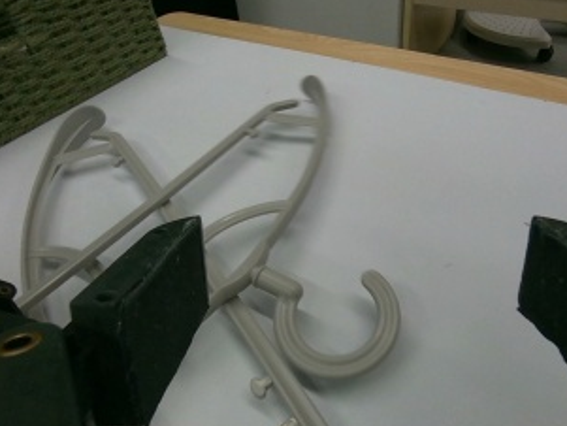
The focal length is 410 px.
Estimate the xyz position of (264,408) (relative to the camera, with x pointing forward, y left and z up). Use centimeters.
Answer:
(19.5, 0.9, -9.2)

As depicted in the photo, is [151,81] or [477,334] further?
[151,81]

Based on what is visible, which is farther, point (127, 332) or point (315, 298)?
point (315, 298)

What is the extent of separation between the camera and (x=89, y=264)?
27.2cm

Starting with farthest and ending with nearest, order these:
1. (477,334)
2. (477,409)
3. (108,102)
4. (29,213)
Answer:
(108,102)
(29,213)
(477,334)
(477,409)

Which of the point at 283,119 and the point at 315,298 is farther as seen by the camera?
the point at 283,119

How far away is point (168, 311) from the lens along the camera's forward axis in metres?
0.082

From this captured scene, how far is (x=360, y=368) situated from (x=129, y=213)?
8.00 inches

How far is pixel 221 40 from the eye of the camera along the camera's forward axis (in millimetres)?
534

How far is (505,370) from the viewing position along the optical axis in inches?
7.37

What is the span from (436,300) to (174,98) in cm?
33.3

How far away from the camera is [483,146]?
1.022 feet

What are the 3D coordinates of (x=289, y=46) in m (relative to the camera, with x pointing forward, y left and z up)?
(0.520, -0.008, 0.212)

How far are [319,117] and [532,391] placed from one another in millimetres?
264

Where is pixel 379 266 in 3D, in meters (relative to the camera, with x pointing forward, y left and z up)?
(0.243, -0.058, -0.033)

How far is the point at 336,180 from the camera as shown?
1.004 feet

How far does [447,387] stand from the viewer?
186 millimetres

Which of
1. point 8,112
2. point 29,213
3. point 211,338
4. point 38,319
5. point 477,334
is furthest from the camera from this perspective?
point 8,112

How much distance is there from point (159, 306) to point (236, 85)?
1.277 ft

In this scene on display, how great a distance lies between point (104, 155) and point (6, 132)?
10.8 cm

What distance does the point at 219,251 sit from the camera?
271 mm

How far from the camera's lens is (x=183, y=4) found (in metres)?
1.426

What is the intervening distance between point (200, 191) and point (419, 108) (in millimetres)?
206
